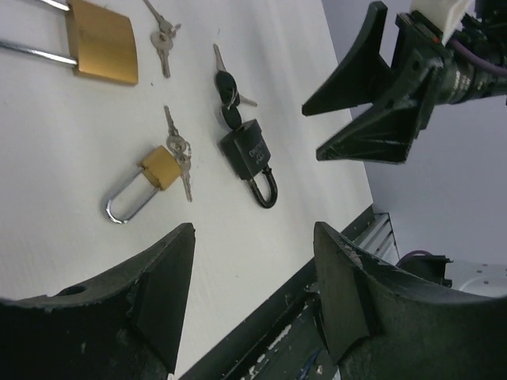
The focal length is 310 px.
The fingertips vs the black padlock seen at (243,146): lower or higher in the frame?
lower
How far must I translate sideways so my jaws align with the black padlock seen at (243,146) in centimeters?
left: 1.2cm
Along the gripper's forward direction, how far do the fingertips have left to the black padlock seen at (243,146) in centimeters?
~15.7cm
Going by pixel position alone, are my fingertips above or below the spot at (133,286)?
above
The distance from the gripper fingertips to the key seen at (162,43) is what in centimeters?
~22.6cm
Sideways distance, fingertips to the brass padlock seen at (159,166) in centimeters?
left: 7.7cm
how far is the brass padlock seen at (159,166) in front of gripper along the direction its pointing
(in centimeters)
~9.4cm
